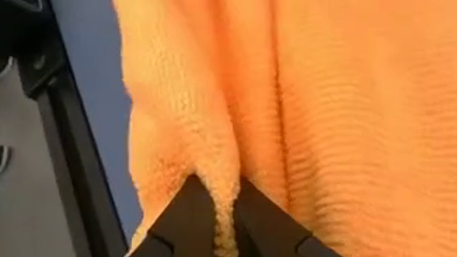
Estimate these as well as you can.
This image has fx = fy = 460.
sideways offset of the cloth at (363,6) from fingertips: right 0.04m
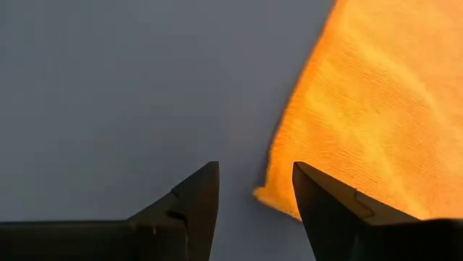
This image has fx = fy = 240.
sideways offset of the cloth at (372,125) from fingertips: right 0.07m
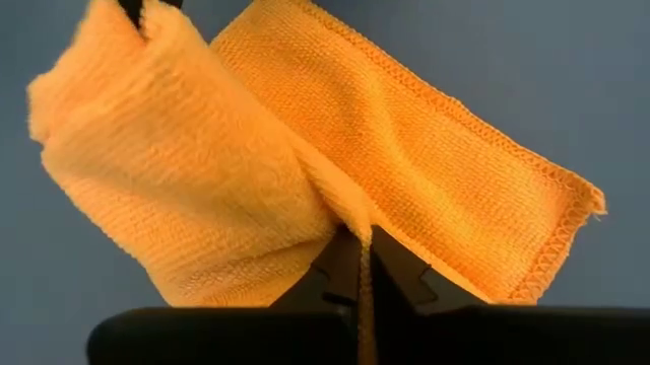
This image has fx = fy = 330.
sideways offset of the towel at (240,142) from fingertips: left 0.04m
